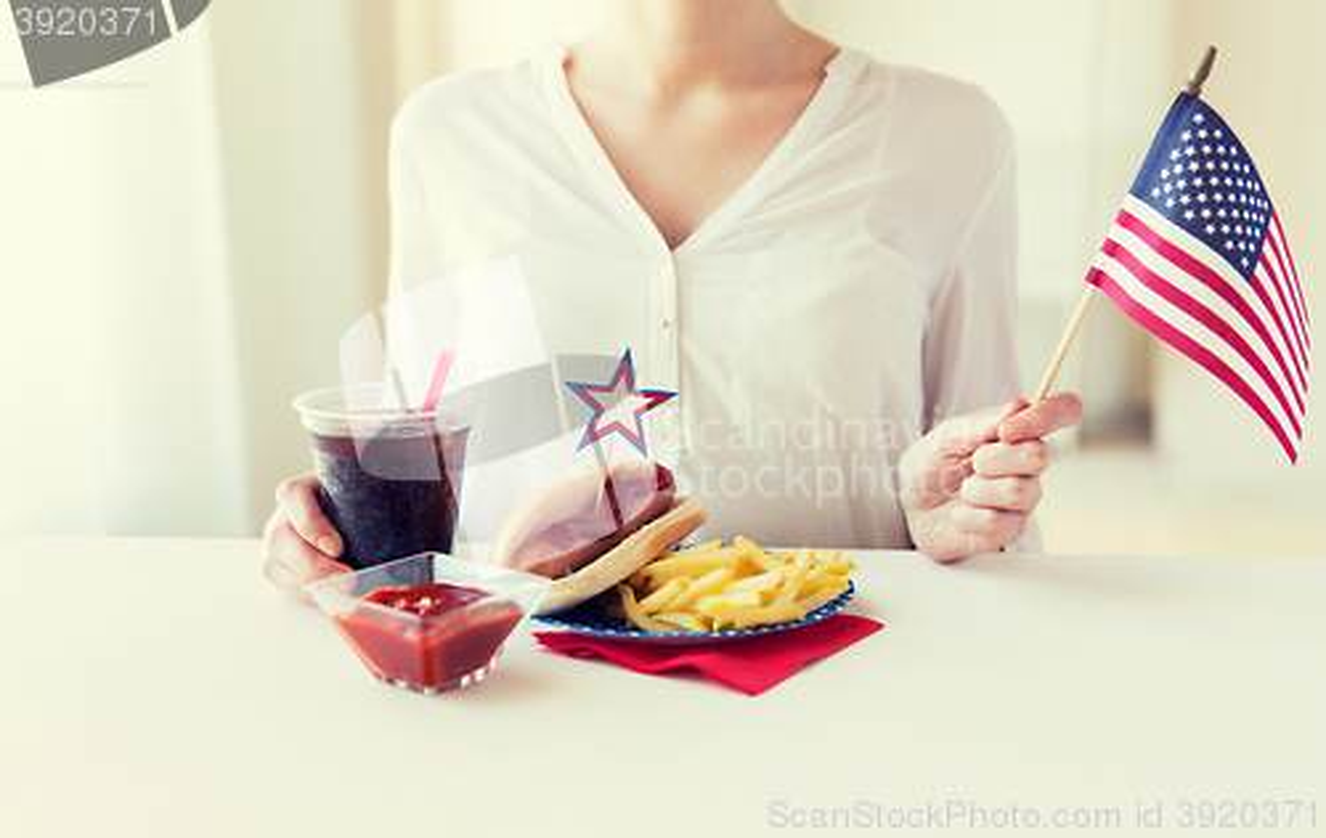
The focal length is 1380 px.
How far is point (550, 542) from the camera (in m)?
0.744
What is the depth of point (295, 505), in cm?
77.7
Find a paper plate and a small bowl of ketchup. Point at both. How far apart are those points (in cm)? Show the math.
Paper plate: pixel (680, 637), depth ≈ 69.0 cm
Small bowl of ketchup: pixel (430, 616), depth ≈ 64.9 cm
Offset in the image plane ≈ 11.9 cm
Depth offset = 69.0 - 64.9 = 4.1 cm
Total distance = √(offset in the image plane² + depth offset²) = √(11.9² + 4.1²) = 12.6 cm
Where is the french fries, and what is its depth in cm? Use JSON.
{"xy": [730, 587], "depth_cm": 72.1}
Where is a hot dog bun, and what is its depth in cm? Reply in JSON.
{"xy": [576, 505], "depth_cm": 75.0}
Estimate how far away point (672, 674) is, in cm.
68.7
